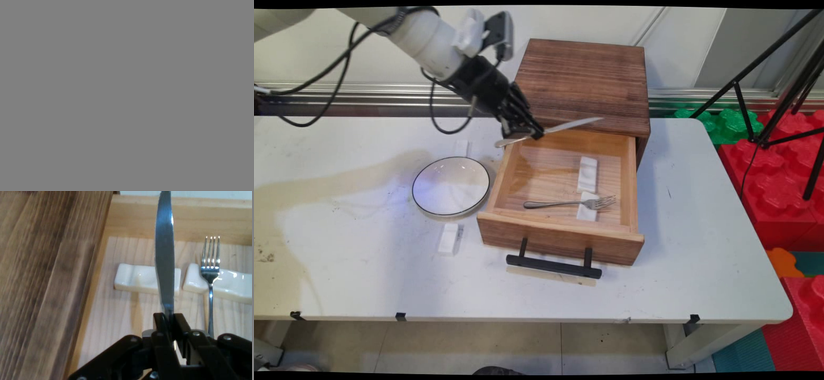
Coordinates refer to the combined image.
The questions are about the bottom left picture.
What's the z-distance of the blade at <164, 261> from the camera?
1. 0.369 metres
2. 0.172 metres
2.
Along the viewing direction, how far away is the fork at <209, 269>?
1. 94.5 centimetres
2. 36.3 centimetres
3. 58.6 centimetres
2.
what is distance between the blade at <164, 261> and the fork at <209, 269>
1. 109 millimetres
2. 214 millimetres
2.
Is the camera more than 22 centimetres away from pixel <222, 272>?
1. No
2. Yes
2.
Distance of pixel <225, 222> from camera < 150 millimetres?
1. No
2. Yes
1.
